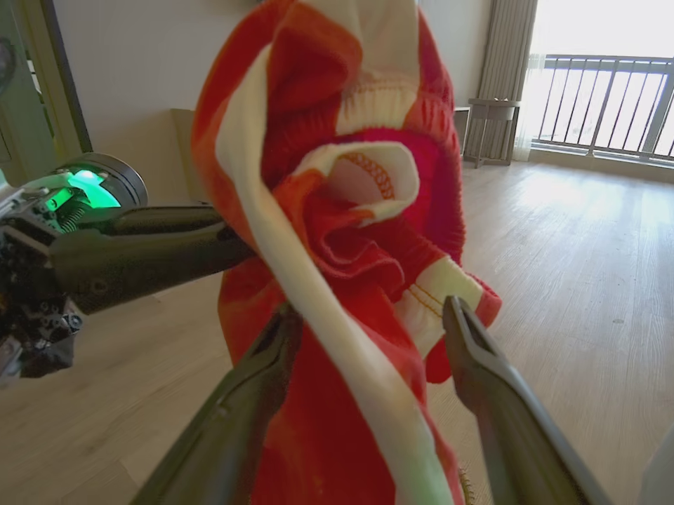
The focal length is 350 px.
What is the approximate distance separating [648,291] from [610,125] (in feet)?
8.599

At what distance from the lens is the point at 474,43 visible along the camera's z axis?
2.956m

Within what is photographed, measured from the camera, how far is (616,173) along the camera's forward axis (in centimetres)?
279.3

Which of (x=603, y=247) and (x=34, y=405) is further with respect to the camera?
(x=603, y=247)

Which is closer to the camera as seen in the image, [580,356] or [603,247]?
[580,356]

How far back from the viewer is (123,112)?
4.374 ft

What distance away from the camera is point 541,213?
1.822m

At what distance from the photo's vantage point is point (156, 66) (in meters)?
1.356

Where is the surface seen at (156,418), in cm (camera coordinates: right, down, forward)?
(-35.0, 32.3, 70.4)

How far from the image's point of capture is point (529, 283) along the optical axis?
3.779ft

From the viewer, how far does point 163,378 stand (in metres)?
0.808

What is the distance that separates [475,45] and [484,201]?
6.098 feet

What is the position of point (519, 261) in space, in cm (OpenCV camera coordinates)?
(70.1, 3.8, 129.3)

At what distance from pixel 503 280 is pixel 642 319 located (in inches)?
16.13

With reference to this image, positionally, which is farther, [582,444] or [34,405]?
[34,405]

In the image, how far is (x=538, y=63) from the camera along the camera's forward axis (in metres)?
2.957

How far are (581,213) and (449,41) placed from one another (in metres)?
1.744

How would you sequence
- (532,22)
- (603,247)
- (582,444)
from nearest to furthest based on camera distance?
(582,444) < (603,247) < (532,22)

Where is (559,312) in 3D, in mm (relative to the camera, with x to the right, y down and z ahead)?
(668, 182, 993)

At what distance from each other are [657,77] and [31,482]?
415.2 cm

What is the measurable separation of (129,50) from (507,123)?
280.2 centimetres

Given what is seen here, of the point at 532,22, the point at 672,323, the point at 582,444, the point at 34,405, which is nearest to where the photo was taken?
the point at 582,444

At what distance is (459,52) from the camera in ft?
9.301
